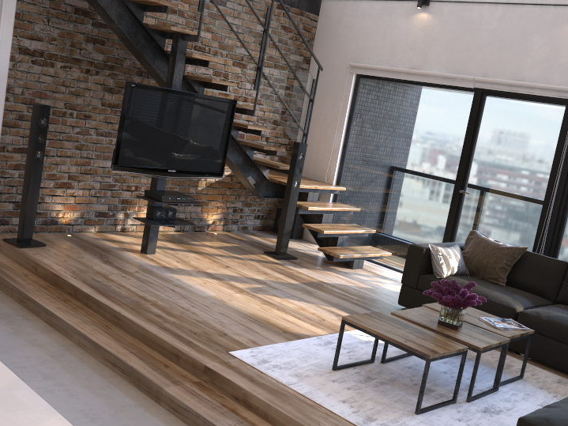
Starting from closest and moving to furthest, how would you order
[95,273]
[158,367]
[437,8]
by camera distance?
[158,367]
[95,273]
[437,8]

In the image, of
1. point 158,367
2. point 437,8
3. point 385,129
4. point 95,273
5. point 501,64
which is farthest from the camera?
point 385,129

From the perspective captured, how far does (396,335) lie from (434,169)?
356cm

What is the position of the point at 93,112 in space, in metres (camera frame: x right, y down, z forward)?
(-1.79, -0.95, 6.58)

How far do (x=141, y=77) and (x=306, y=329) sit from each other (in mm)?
3207

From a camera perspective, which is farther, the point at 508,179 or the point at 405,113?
the point at 405,113

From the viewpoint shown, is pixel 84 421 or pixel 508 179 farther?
pixel 508 179

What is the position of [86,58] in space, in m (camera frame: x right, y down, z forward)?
(-1.81, -1.41, 6.40)

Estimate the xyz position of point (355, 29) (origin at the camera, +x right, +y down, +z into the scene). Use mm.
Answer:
(814, -2099, 8001)

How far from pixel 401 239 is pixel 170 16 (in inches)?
132

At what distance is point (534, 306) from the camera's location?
5597 millimetres

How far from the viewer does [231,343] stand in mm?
4508

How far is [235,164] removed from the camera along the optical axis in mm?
7267

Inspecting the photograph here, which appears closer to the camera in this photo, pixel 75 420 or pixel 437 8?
pixel 75 420

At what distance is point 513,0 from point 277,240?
3289 millimetres

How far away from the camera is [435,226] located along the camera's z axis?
7318 millimetres

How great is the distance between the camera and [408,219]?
7554mm

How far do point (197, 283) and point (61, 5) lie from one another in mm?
2725

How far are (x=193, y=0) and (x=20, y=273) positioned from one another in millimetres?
2656

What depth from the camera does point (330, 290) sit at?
630cm

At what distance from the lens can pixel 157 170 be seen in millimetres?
6093

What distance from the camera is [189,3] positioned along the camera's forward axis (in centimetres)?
704

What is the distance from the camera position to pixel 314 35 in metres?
8.40
